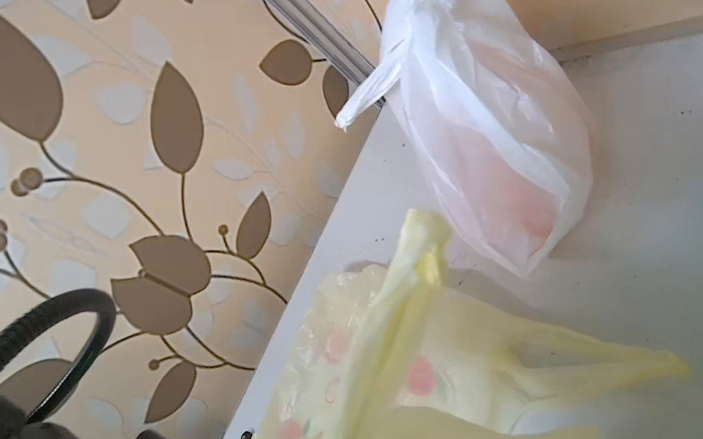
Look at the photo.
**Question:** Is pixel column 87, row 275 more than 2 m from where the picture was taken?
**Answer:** No

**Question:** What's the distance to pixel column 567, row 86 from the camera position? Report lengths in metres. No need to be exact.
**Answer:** 0.44

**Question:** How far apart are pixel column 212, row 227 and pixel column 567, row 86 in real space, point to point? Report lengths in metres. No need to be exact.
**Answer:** 0.54

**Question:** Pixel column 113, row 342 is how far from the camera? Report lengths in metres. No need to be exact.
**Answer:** 0.67

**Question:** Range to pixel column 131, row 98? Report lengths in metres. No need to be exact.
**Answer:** 0.66

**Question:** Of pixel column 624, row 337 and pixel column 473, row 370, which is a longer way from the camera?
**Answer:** pixel column 473, row 370

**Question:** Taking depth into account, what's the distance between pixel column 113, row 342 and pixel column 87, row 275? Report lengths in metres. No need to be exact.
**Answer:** 0.11

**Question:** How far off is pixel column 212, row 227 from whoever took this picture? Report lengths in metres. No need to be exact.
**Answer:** 0.75

